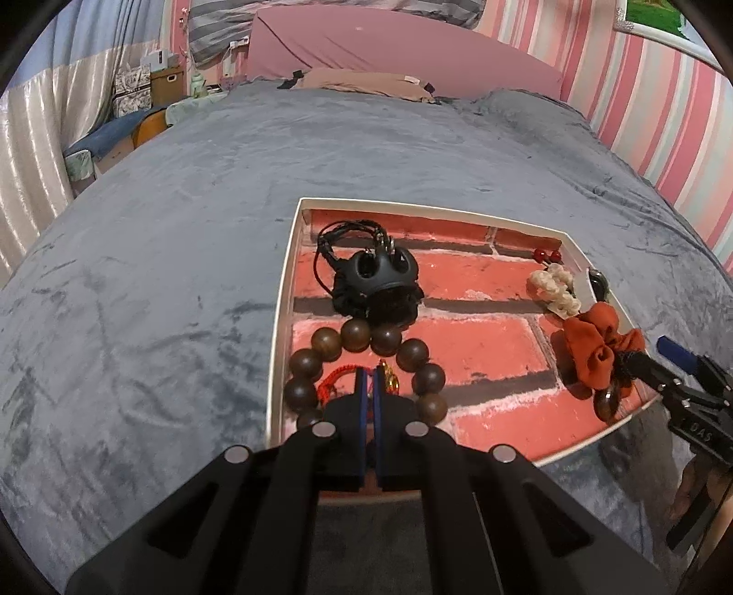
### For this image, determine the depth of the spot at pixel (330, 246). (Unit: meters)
0.239

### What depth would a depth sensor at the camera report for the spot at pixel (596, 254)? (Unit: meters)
0.349

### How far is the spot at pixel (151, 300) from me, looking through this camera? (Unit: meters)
0.179

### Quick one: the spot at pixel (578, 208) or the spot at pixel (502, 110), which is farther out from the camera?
spot at pixel (502, 110)

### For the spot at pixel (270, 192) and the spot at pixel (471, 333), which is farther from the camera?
spot at pixel (270, 192)

